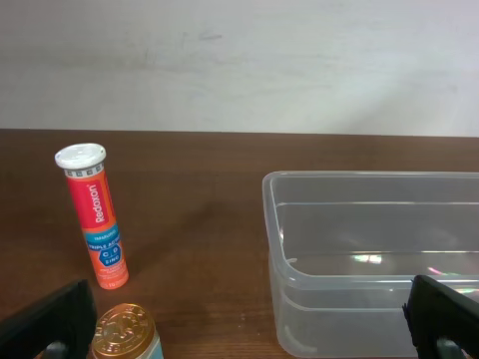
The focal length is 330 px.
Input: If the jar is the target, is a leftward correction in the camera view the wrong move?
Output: no
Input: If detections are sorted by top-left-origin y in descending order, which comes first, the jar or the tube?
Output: the jar
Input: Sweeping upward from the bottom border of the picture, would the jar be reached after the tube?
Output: no
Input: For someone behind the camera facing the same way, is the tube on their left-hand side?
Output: yes
